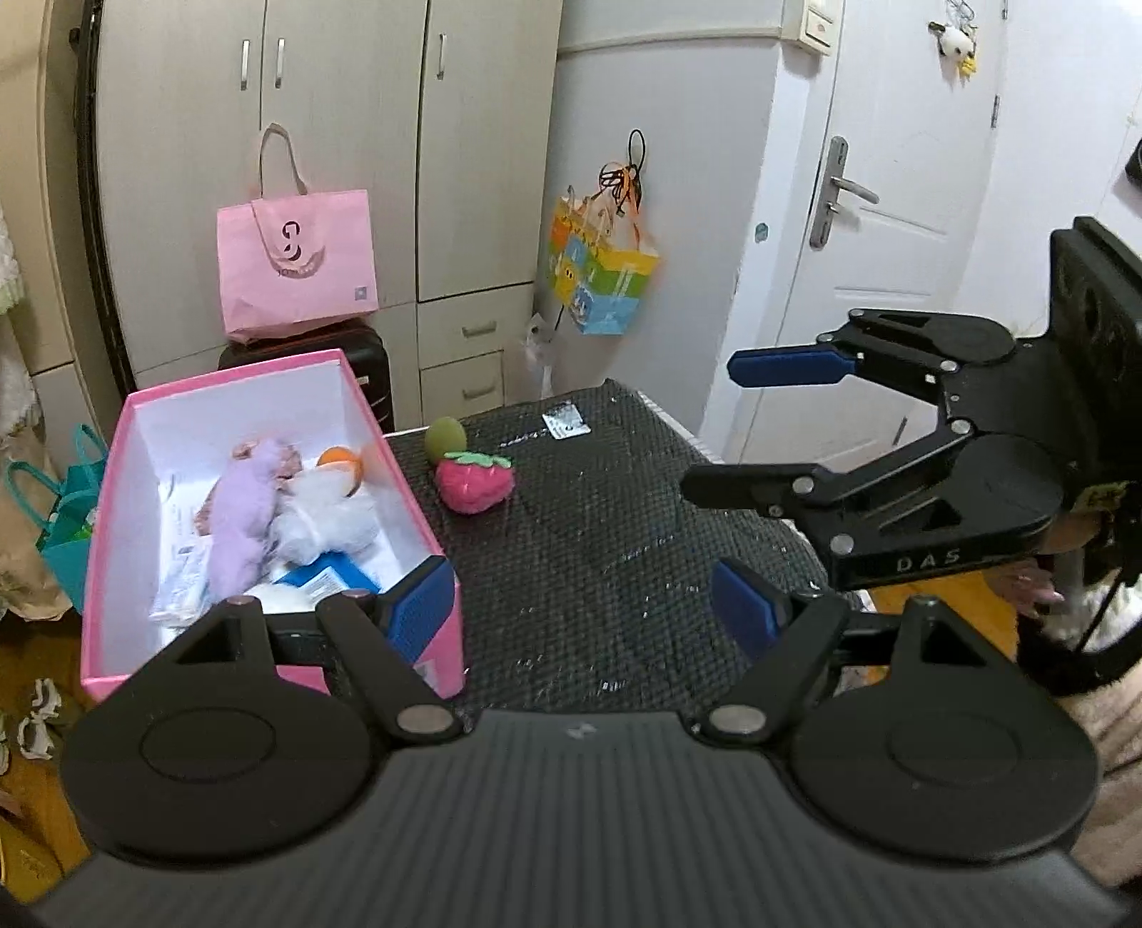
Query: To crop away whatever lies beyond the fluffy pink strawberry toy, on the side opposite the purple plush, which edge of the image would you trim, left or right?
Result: Right
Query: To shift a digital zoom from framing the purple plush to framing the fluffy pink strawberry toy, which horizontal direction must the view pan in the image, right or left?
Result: Right
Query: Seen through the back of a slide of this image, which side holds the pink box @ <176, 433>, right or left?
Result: Right
